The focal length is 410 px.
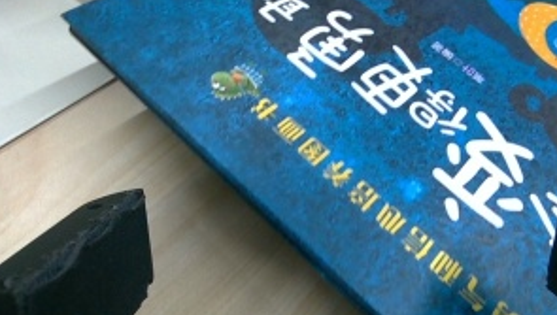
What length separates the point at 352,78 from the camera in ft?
0.42

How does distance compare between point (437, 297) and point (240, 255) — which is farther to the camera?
point (240, 255)

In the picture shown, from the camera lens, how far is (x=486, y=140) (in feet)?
0.39

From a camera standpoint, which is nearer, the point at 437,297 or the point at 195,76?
the point at 437,297

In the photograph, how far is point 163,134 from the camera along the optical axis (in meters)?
0.16

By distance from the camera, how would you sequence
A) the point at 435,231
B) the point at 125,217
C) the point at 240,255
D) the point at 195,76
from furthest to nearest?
1. the point at 240,255
2. the point at 195,76
3. the point at 435,231
4. the point at 125,217

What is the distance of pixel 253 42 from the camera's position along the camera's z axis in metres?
0.13

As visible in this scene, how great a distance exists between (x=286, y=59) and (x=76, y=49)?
96 millimetres

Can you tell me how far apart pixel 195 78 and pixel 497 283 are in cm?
9.3

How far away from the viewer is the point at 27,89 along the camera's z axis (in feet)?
0.53

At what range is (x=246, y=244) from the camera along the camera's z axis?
0.14 metres

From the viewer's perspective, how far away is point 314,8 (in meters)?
0.15

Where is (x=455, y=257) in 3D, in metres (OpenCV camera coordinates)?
(0.042, 0.024, 0.092)

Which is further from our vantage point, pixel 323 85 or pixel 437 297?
pixel 323 85

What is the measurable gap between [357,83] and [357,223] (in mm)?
50

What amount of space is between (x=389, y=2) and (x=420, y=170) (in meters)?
0.09

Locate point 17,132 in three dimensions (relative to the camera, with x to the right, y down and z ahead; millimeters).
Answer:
(-91, -8, 152)

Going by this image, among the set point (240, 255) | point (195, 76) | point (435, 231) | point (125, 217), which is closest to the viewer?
point (125, 217)

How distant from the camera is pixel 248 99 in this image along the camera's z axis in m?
0.11

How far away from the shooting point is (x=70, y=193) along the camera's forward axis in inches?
5.70

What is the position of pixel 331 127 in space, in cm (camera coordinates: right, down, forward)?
(1.5, -0.8, 11.1)

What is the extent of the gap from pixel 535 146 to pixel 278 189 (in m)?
0.08

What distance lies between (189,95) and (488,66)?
10.7 centimetres
